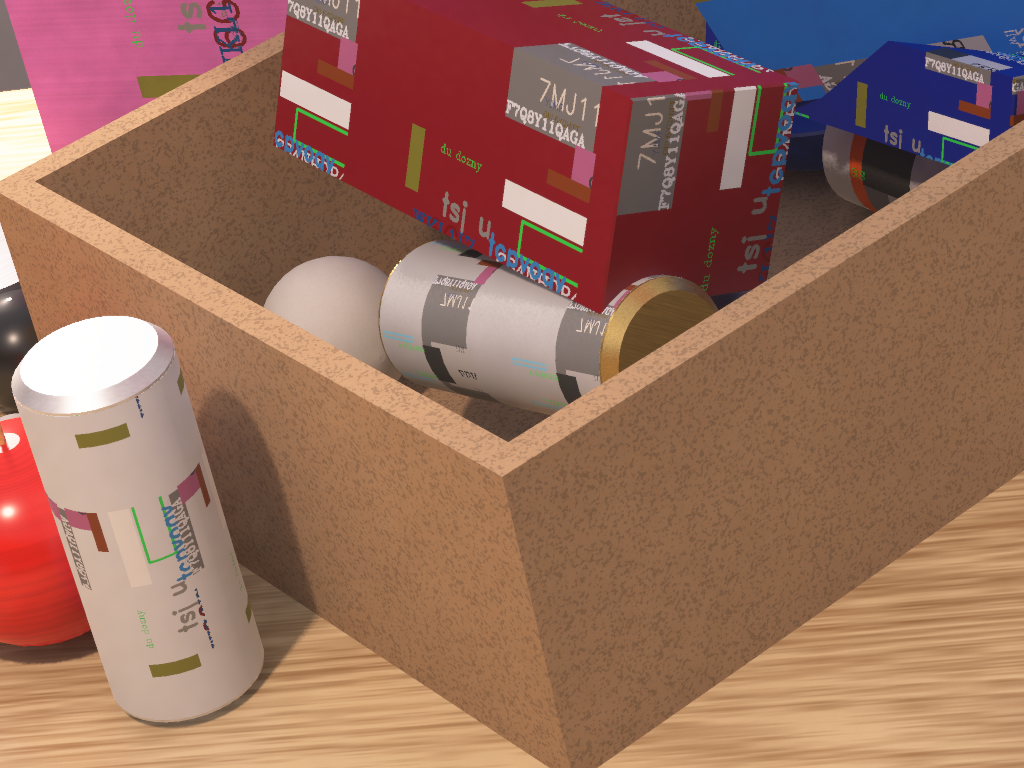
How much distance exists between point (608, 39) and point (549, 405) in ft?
0.409

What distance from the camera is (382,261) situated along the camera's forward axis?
1.258 metres

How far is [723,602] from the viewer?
3.321 ft

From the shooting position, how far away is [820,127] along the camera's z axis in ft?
4.254

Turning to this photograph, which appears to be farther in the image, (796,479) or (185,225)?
(185,225)

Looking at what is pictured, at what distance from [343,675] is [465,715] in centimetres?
5.2

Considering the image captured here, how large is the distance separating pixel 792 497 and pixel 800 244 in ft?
0.770

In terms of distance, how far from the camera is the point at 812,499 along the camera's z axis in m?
1.023

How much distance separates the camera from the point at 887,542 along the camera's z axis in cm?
105.4

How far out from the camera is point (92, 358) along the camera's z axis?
1.004 m

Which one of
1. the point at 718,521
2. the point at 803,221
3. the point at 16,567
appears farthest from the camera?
the point at 803,221

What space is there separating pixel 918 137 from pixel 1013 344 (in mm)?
91

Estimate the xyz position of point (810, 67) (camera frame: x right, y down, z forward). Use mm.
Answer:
(107, -113, 1135)

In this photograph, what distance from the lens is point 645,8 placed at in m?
1.302

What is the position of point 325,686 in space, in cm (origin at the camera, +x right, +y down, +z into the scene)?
(-6.2, 10.1, 106.2)

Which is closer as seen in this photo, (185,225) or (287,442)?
(287,442)

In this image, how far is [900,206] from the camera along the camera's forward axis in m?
1.015
